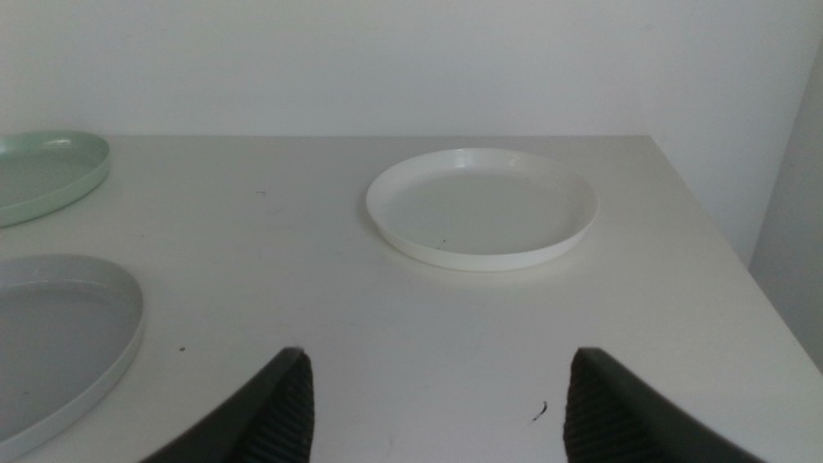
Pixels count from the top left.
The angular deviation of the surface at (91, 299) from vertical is 90 deg.
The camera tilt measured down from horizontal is 31 deg.
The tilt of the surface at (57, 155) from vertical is 85 deg.
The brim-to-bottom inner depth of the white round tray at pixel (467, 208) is 16 mm.
